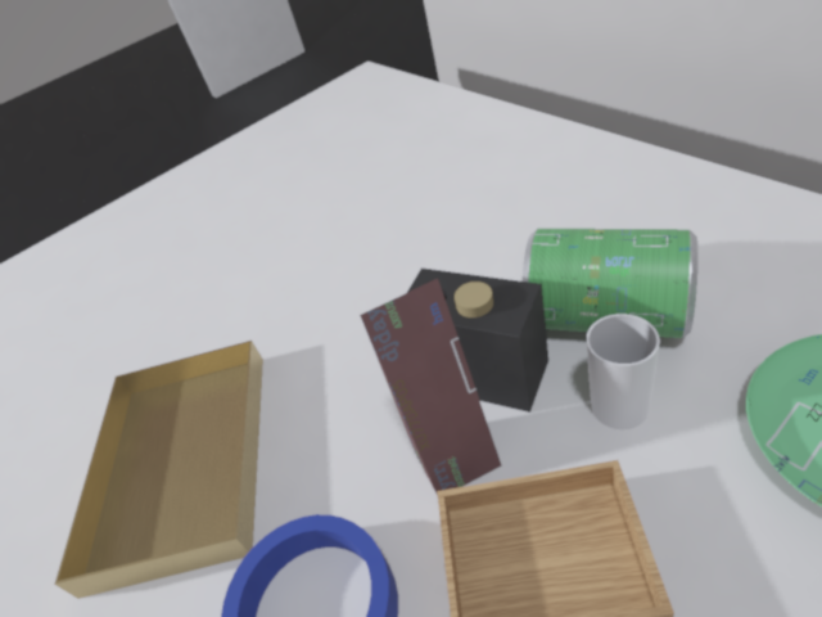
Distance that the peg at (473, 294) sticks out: 0.3 inches
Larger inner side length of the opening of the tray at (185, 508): 6.6 inches
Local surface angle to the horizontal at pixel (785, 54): 90°
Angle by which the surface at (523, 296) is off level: 0°
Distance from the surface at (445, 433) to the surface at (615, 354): 4.9 inches
